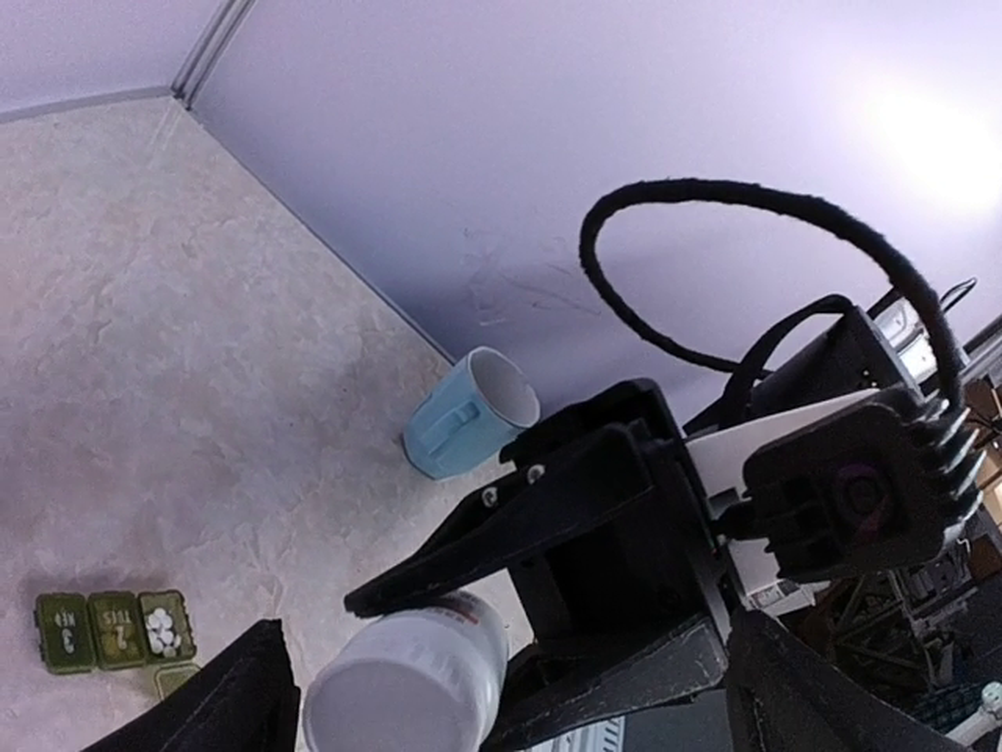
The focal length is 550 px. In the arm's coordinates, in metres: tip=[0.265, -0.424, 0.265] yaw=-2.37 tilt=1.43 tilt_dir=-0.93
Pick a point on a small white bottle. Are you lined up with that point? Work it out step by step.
Small white bottle: pixel (410, 686)
Where the gripper would land if lowered vertically: (492, 658)
Offset right in the picture ≈ -0.020 m
Offset up in the picture ≈ -0.013 m
Picture right, in the arm's axes = (cos(yaw), sin(yaw)) = (cos(-2.37), sin(-2.37)) = (-0.717, -0.697)
Picture up, in the arm's axes = (-sin(yaw), cos(yaw)) = (0.697, -0.717)
Move = offset right * picture right + offset up * picture up = -0.020 * (-0.717, -0.697) + (-0.013) * (0.697, -0.717) = (0.005, 0.023) m
Target = tip + move = (0.265, -0.424) + (0.005, 0.023) = (0.270, -0.401) m
Length of the move = sqrt(0.005^2 + 0.023^2) = 0.024 m
Lined up (within 0.02 m)? 0.024 >= 0.02, so no
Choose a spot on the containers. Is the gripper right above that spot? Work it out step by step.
Containers: pixel (94, 632)
Where the gripper would land if lowered vertically: (492, 658)
Offset right in the picture ≈ -0.068 m
Offset up in the picture ≈ 0.043 m
Picture right, in the arm's axes = (cos(yaw), sin(yaw)) = (cos(-2.37), sin(-2.37)) = (-0.717, -0.697)
Picture up, in the arm's axes = (-sin(yaw), cos(yaw)) = (0.697, -0.717)
Move = offset right * picture right + offset up * picture up = -0.068 * (-0.717, -0.697) + 0.043 * (0.697, -0.717) = (0.079, 0.017) m
Target = tip + move = (0.265, -0.424) + (0.079, 0.017) = (0.344, -0.407) m
Length of the move = sqrt(0.079^2 + 0.017^2) = 0.081 m
Lined up (within 0.02 m)? 0.081 >= 0.02, so no
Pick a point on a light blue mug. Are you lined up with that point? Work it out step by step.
Light blue mug: pixel (472, 411)
Where the gripper would land if lowered vertically: (492, 658)
Offset right in the picture ≈ 0.108 m, after correcting for the viewing angle (in raw pixels, the point is left of the landing spot)
Offset up in the picture ≈ 0.289 m
Picture right, in the arm's axes = (cos(yaw), sin(yaw)) = (cos(-2.37), sin(-2.37)) = (-0.717, -0.697)
Picture up, in the arm's axes = (-sin(yaw), cos(yaw)) = (0.697, -0.717)
Move = offset right * picture right + offset up * picture up = 0.108 * (-0.717, -0.697) + 0.289 * (0.697, -0.717) = (0.124, -0.282) m
Target = tip + move = (0.265, -0.424) + (0.124, -0.282) = (0.389, -0.706) m
Length of the move = sqrt(0.124^2 + (-0.282)^2) = 0.308 m
Lined up (within 0.02 m)? 0.308 >= 0.02, so no
